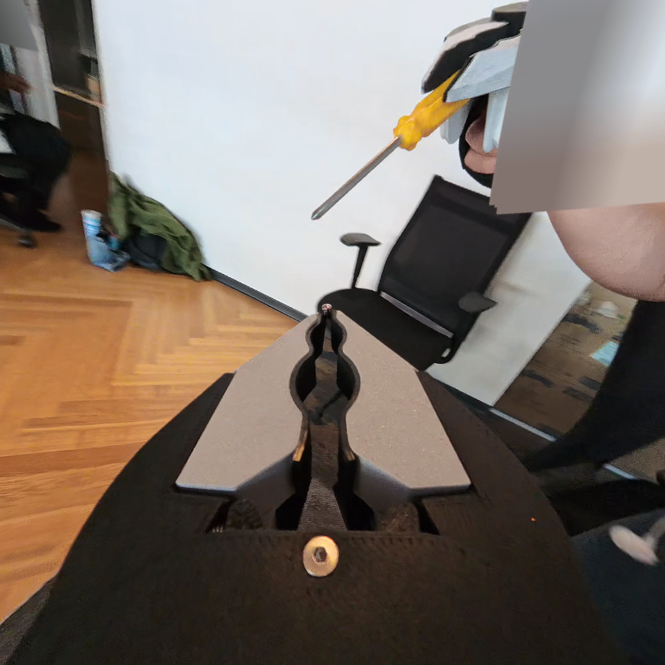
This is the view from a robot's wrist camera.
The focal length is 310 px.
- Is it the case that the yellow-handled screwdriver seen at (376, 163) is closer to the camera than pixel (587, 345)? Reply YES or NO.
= YES
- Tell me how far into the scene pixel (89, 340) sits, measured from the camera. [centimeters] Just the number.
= 132
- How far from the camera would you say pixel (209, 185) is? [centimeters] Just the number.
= 184
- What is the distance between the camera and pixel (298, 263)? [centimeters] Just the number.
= 181
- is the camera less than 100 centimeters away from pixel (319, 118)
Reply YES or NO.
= NO
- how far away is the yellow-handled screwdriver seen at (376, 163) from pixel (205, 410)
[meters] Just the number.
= 0.18
